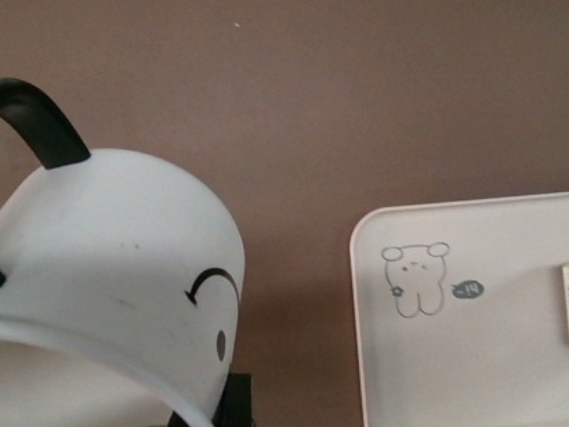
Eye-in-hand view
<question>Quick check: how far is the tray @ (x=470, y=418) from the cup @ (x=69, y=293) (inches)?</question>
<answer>That's roughly 17.5 inches.</answer>
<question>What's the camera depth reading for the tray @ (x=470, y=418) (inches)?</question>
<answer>It's 18.9 inches away.</answer>
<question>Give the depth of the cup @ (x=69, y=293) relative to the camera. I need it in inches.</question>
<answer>Maybe 4.7 inches.</answer>
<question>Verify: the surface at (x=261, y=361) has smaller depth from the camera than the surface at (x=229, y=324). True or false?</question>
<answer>False</answer>
